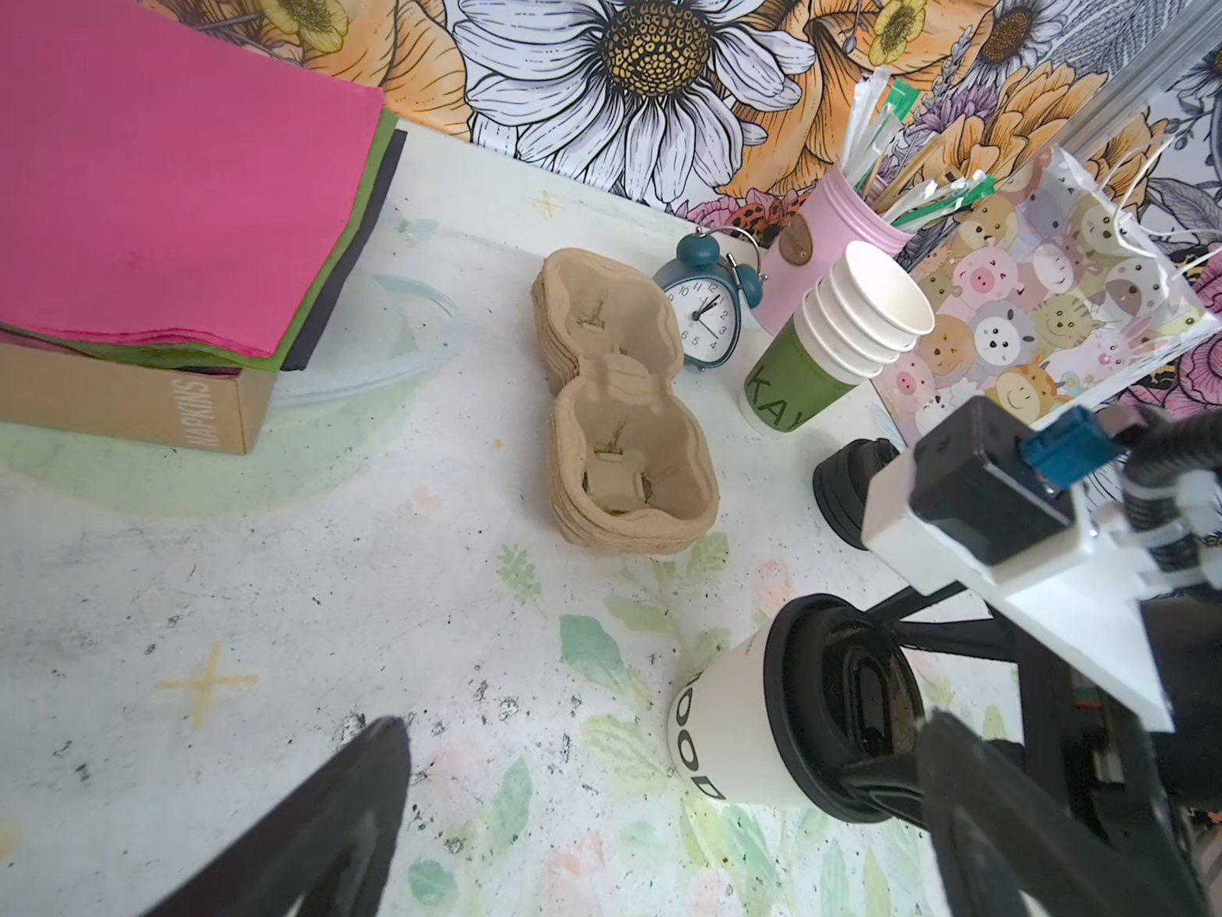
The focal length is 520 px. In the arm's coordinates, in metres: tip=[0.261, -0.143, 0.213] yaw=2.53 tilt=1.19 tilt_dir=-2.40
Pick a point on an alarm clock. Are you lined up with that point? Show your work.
Alarm clock: pixel (704, 280)
Where the gripper would land if lowered vertically: (439, 838)
Offset right in the picture ≈ 0.106 m
Offset up in the picture ≈ 0.354 m
Picture right, in the arm's axes = (cos(yaw), sin(yaw)) = (cos(2.53), sin(2.53)) = (-0.819, 0.574)
Picture up, in the arm's axes = (-sin(yaw), cos(yaw)) = (-0.574, -0.819)
Move = offset right * picture right + offset up * picture up = 0.106 * (-0.819, 0.574) + 0.354 * (-0.574, -0.819) = (-0.290, -0.229) m
Goal = tip + move = (0.261, -0.143) + (-0.290, -0.229) = (-0.029, -0.372) m
Distance to move = sqrt((-0.290)^2 + (-0.229)^2) = 0.370 m
Lined up (within 0.02 m)? 0.370 >= 0.02, so no
